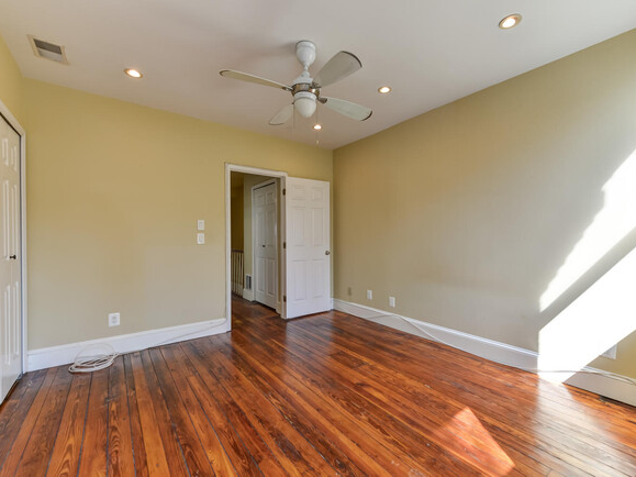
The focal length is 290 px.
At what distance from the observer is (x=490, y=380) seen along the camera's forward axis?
234 cm

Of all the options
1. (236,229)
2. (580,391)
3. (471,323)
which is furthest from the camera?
(236,229)

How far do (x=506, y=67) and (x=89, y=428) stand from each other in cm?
406

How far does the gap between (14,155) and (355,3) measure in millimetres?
2896

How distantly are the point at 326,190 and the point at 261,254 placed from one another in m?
1.58

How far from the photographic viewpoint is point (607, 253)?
6.74ft

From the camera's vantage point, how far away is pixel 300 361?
9.15ft

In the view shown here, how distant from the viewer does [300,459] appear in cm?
156

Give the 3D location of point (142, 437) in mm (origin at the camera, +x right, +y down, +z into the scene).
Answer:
(-1048, 1193, 1766)

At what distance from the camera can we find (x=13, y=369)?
2.41 metres

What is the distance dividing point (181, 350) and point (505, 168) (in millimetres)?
3709

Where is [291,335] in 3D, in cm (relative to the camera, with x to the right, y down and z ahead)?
(-31, 118, 350)

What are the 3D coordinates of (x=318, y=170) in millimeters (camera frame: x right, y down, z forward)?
(8, -1074, 4585)

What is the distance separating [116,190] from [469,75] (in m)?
3.59

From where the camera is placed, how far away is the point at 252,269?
530 centimetres

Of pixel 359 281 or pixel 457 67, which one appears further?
pixel 359 281

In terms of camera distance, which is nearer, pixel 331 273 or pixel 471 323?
pixel 471 323

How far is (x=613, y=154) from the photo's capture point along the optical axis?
202cm

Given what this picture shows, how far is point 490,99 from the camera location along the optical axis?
106 inches

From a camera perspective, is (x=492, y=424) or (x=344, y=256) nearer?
(x=492, y=424)

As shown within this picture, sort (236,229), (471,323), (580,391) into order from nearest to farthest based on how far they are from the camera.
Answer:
(580,391) → (471,323) → (236,229)

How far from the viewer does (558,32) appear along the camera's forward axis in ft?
6.43

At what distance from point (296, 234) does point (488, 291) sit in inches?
101
